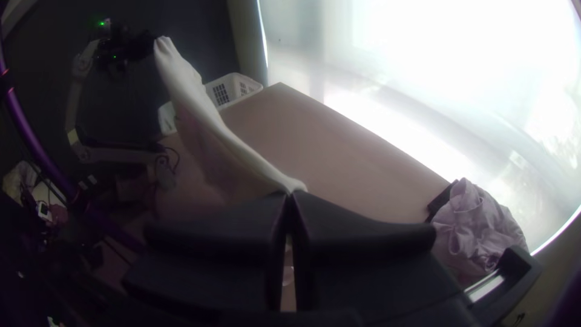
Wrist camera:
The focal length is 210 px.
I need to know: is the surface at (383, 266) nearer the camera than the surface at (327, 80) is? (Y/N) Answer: Y
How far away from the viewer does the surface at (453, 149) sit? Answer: 56.5 cm
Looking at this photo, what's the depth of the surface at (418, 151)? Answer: 70.4 cm
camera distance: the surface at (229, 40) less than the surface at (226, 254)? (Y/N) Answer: N
